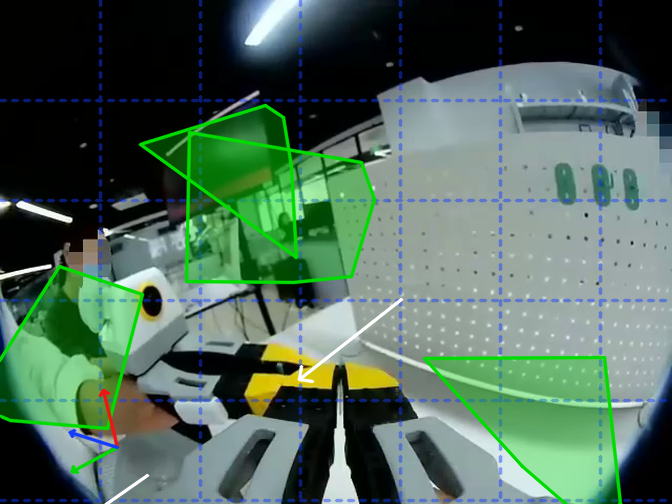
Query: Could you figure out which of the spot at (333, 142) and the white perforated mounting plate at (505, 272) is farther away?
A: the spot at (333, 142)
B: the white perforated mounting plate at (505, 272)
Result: A
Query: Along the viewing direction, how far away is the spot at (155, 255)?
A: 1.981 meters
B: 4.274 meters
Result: B
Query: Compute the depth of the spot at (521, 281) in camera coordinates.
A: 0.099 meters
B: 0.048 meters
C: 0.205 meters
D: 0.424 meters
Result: C
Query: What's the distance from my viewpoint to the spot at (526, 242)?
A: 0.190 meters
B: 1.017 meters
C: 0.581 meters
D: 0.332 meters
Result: A
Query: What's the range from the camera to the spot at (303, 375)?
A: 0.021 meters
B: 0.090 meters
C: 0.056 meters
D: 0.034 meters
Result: B
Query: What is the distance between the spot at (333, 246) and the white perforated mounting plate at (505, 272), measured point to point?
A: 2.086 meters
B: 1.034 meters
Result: A
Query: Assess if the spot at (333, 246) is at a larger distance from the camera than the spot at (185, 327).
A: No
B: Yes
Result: B
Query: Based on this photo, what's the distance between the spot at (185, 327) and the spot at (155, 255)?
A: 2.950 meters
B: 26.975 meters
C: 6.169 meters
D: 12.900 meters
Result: C
